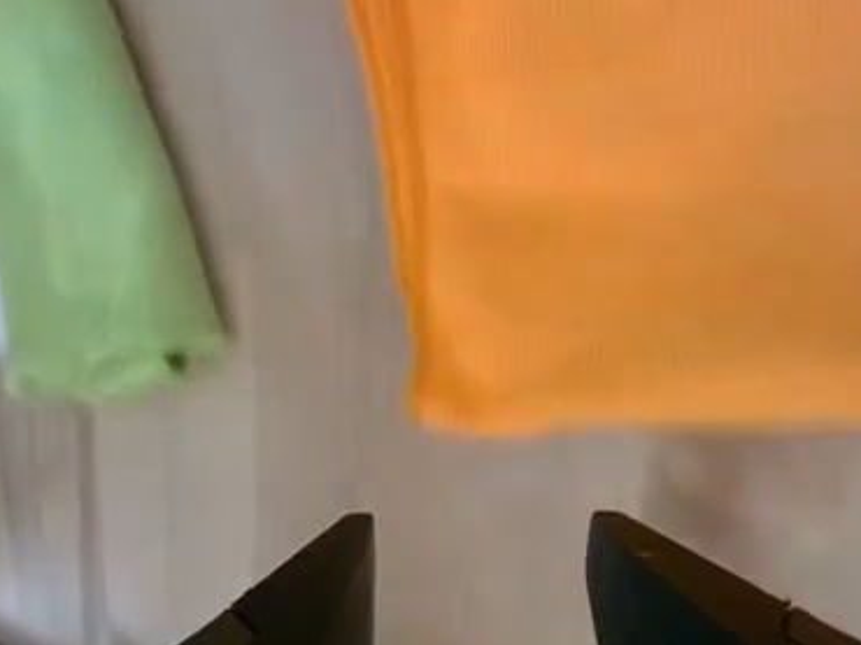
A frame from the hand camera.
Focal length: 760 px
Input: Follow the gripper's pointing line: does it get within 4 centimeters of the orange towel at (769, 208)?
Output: No.
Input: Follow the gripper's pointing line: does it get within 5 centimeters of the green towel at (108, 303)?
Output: No.
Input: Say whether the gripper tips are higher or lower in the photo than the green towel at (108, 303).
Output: Lower.
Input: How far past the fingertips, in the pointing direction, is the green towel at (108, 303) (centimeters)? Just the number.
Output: 17.5
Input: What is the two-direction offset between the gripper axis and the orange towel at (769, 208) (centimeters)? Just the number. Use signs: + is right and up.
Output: 7.2, 4.3
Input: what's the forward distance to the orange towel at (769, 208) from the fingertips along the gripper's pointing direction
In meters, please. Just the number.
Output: 0.081
